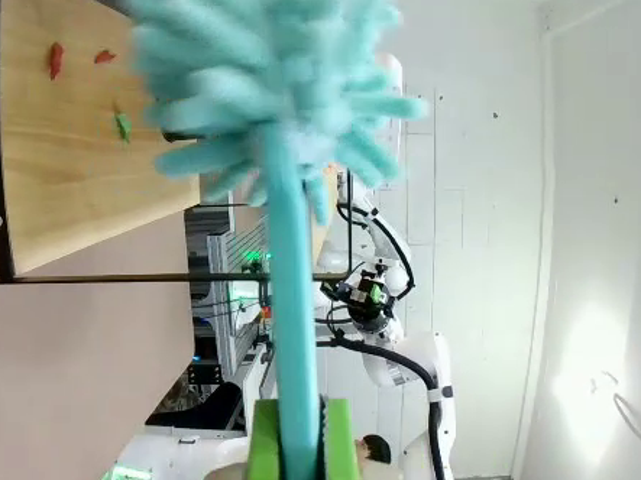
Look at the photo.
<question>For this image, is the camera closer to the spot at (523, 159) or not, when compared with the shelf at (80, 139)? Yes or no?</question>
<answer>No</answer>
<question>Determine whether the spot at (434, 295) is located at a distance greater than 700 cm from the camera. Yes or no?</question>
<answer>No</answer>
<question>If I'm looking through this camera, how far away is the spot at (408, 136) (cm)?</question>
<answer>Depth: 359.5 cm.</answer>
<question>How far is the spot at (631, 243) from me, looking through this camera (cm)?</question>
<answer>That's 243.9 cm.</answer>
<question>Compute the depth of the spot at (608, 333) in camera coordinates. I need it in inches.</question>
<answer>Around 105.3 in.</answer>
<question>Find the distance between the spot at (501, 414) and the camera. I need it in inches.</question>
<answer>150.6 in.</answer>
